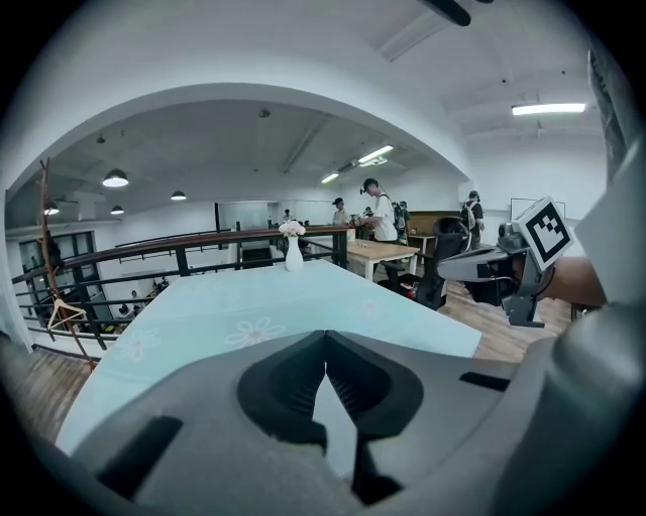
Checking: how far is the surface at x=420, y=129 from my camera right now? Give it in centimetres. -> About 148.4 cm.
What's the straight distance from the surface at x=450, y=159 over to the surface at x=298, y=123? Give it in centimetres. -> About 336.0 cm.
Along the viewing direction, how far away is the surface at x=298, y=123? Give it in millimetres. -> About 2939 mm.
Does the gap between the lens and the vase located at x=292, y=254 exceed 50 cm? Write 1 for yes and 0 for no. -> 1
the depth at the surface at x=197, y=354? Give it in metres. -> About 0.261 m.
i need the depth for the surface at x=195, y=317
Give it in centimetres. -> About 39.6 cm.
